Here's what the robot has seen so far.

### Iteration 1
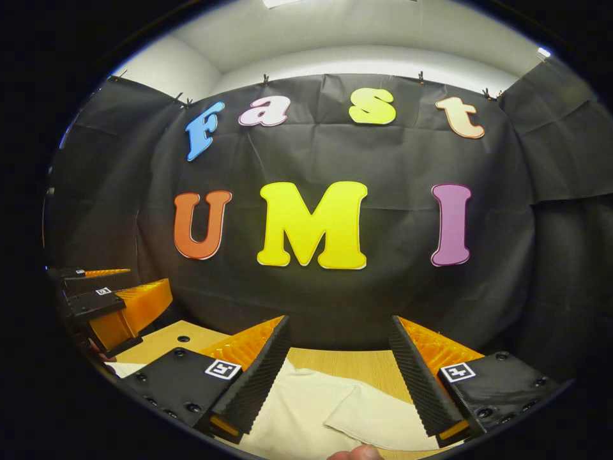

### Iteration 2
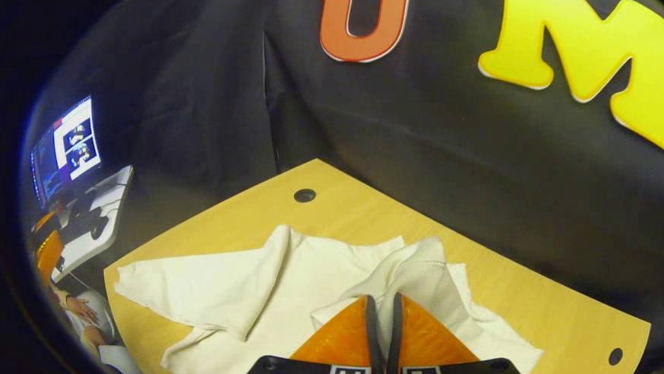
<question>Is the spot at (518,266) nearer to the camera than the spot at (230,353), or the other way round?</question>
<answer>The spot at (230,353).</answer>
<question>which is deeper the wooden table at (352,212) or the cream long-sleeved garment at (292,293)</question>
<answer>The wooden table.</answer>
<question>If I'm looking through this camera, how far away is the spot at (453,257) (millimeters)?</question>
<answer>Roughly 391 millimeters.</answer>
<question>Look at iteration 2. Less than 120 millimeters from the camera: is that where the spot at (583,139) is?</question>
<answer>No.</answer>
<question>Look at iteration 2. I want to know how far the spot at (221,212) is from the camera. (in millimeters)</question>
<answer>Roughly 575 millimeters.</answer>
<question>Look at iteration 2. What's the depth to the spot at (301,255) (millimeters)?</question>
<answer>Roughly 422 millimeters.</answer>
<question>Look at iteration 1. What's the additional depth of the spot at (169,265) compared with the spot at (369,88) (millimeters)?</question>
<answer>Roughly 114 millimeters.</answer>
